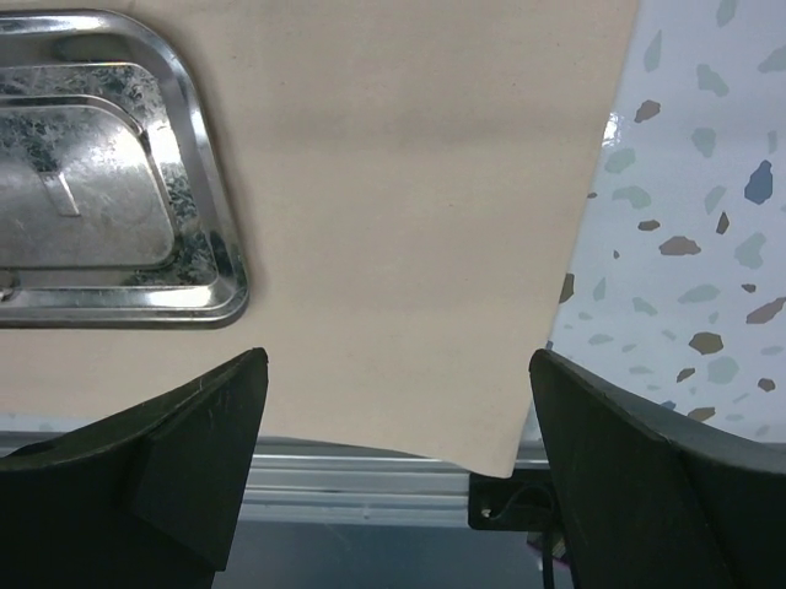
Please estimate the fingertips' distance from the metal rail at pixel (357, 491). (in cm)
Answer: Around 27.8 cm
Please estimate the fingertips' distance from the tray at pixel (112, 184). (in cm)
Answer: Around 19.0 cm
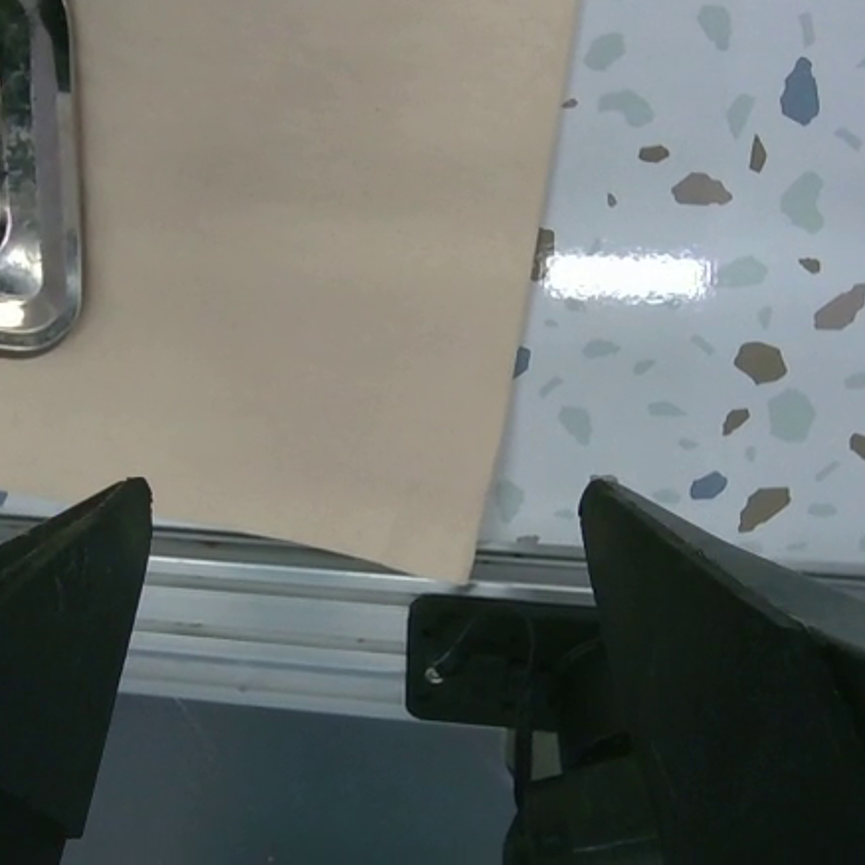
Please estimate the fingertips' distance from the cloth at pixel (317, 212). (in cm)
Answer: Around 17.8 cm
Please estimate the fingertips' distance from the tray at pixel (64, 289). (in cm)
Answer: Around 22.2 cm
